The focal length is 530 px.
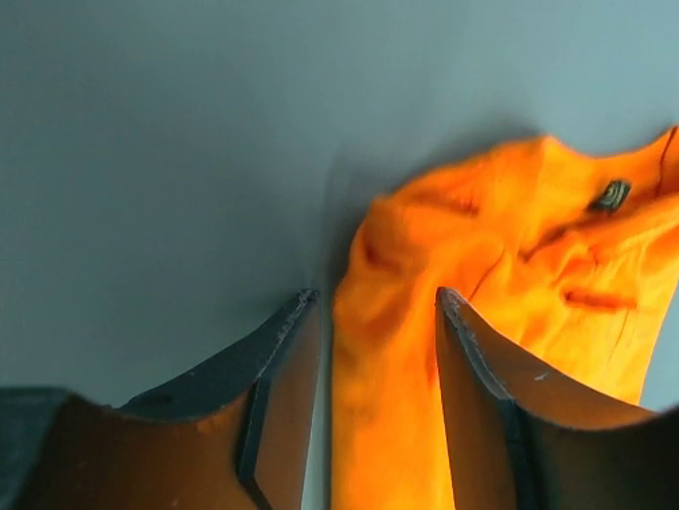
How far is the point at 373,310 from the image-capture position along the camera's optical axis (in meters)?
0.152

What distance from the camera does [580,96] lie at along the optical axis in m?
0.211

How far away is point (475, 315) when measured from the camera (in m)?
0.120

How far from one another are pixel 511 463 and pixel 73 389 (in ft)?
0.339

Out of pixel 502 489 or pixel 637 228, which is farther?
pixel 637 228

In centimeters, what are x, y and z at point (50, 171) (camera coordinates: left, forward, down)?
(6.0, 11.1, -1.7)

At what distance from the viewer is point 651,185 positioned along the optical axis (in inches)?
9.36

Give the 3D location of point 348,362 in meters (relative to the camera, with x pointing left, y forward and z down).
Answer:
(-0.003, 0.157, 0.032)

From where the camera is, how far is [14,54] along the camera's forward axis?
0.102 metres

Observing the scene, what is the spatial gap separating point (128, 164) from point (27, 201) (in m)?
0.021

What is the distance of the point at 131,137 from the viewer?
118 mm

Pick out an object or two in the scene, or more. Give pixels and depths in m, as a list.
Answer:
- orange shirt (527, 246): 0.192 m

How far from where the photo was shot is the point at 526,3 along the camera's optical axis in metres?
0.179

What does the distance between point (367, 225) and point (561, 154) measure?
87mm

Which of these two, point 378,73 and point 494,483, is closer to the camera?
point 494,483

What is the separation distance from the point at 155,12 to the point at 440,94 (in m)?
0.089

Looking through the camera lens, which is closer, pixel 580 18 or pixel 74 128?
pixel 74 128

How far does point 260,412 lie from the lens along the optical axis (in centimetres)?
7.9
